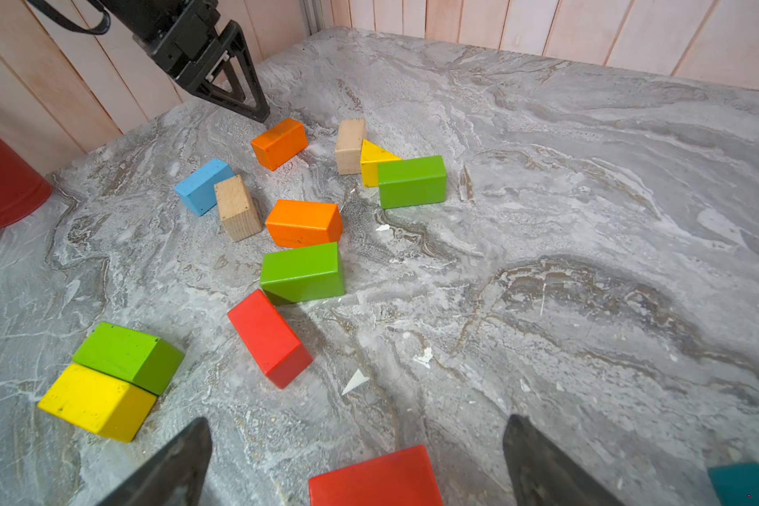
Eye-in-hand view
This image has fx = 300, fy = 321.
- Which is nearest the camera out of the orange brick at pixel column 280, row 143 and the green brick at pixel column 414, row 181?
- The green brick.
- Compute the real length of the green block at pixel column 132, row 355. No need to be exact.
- About 3 inches.
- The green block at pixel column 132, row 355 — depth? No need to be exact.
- About 8 inches.
